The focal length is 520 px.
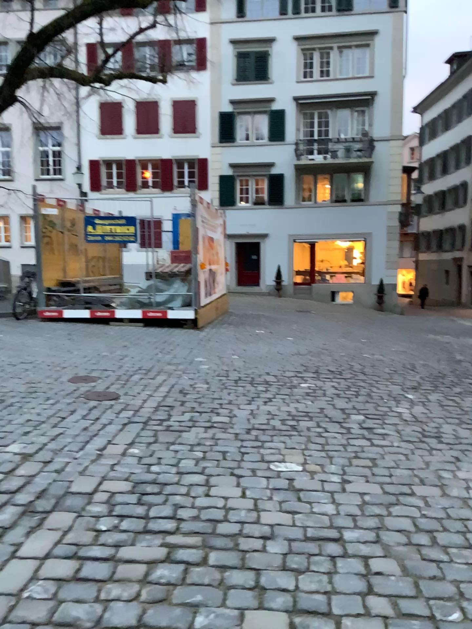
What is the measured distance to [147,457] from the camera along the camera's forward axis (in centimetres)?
334

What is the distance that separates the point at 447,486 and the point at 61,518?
2.11 m

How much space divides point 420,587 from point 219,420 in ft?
7.35

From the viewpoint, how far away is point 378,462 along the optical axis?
3.33 metres

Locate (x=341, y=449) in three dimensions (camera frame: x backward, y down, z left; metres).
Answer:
(-3.55, 0.97, -0.73)

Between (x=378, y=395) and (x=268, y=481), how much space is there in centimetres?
219

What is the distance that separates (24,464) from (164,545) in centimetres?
128

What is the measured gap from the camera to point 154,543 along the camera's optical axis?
2.36 m

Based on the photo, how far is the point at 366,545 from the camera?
93.0 inches

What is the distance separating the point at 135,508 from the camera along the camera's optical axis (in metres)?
2.67

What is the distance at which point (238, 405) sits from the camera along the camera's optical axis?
14.9 feet

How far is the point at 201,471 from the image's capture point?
3.13m

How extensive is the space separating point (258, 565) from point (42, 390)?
319 centimetres

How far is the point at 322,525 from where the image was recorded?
2.53m

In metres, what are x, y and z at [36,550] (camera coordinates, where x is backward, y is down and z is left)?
(-2.28, 1.06, 0.87)

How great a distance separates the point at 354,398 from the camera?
4.80 meters

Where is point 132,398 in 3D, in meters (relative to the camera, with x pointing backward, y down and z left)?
(-4.62, 0.80, 0.91)
